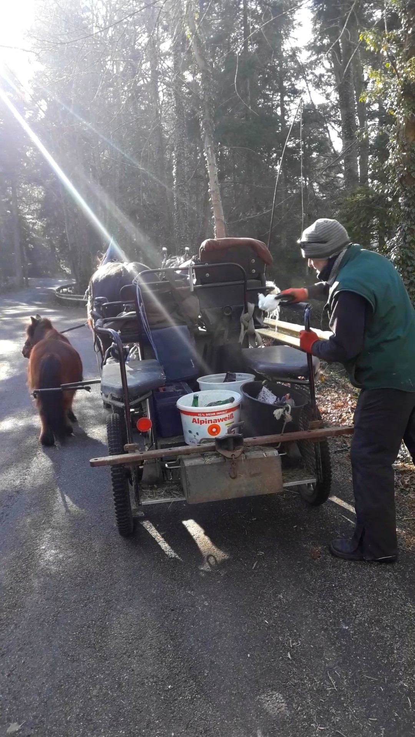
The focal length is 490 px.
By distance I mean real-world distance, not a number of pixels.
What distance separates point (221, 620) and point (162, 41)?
1568 cm

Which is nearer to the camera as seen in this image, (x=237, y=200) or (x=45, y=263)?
(x=237, y=200)

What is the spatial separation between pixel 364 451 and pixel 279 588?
103 cm

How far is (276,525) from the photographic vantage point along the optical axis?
155 inches

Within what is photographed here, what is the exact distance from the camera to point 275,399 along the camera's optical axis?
3699mm

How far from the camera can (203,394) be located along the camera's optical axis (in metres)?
3.73

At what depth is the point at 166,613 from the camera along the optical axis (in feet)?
9.79

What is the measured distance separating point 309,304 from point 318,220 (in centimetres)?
78

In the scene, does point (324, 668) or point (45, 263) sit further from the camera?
point (45, 263)

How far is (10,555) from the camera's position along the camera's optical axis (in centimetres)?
384

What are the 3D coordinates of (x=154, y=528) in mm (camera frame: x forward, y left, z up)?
(4066, 436, -1321)

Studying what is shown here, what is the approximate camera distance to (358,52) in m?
12.1

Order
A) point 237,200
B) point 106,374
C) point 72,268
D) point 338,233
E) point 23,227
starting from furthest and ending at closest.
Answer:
point 23,227, point 72,268, point 237,200, point 106,374, point 338,233

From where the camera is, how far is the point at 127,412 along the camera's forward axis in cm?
354

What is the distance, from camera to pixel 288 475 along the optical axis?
3785 mm

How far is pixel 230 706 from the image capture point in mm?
2295

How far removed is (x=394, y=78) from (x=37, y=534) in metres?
8.30

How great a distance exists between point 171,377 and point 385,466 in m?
2.03

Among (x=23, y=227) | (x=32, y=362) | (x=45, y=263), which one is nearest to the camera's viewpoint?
(x=32, y=362)

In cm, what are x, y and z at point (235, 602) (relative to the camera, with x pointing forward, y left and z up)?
(303, -17, -144)

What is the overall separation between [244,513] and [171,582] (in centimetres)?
108

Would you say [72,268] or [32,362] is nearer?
[32,362]

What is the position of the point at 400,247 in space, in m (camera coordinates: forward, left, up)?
(7.68, -3.01, 1.89)
